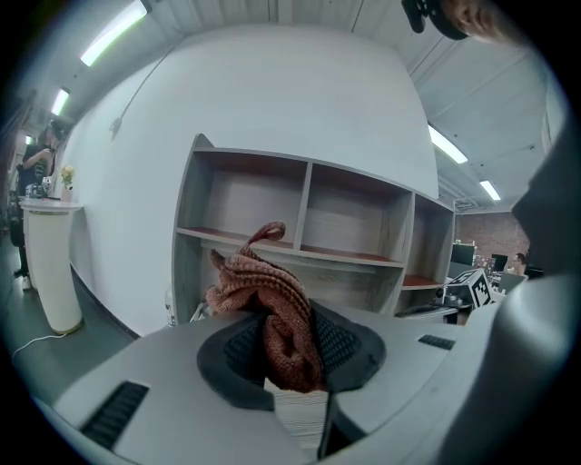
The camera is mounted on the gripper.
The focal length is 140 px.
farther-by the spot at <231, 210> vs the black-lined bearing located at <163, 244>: black-lined bearing not visible
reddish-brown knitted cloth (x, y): <269, 300>
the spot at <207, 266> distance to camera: 41.3 cm
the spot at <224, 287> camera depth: 9.7 cm
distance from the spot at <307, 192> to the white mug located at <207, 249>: white mug not found
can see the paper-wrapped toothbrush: no
